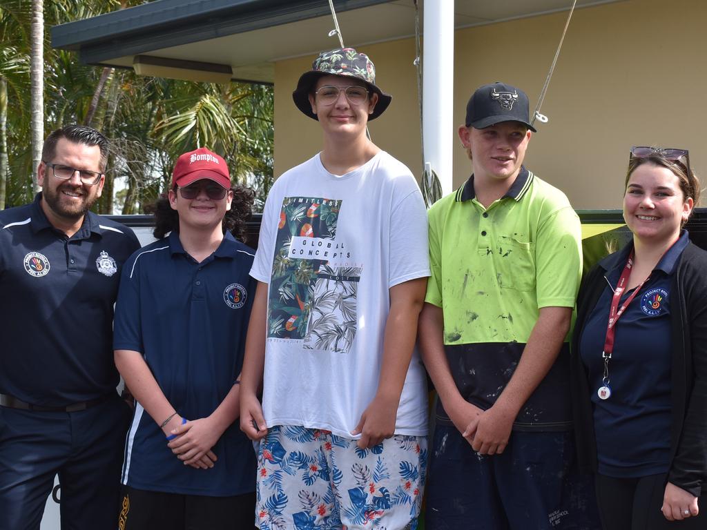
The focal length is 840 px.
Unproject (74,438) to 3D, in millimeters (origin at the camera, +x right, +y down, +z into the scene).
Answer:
(-1166, 727, 3504)

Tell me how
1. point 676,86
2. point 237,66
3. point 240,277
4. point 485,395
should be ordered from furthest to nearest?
point 237,66
point 676,86
point 240,277
point 485,395

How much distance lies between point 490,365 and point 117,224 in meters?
1.90

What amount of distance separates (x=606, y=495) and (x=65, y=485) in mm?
2252

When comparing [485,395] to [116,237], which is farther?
[116,237]

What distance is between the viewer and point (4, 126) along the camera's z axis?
16.2m

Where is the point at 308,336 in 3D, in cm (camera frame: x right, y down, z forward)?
(-17, 26, 307)

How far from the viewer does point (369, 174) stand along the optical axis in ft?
10.3

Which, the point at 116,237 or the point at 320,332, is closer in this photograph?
the point at 320,332

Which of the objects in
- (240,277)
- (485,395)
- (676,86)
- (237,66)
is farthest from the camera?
(237,66)

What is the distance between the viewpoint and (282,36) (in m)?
8.31

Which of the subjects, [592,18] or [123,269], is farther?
[592,18]

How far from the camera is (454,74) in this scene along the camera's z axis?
8.12 meters

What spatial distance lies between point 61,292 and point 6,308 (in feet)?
0.74

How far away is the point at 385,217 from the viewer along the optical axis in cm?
307

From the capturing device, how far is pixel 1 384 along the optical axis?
3.49 metres

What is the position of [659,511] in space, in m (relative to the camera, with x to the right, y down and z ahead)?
(0.92, 0.74, 2.52)

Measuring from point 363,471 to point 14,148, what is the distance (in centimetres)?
1704

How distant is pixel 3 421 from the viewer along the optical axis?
3.48m

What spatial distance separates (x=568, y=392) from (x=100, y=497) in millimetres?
2063

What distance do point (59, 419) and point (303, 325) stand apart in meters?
1.20

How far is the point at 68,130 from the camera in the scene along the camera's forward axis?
3674mm

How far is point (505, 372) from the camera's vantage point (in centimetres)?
285
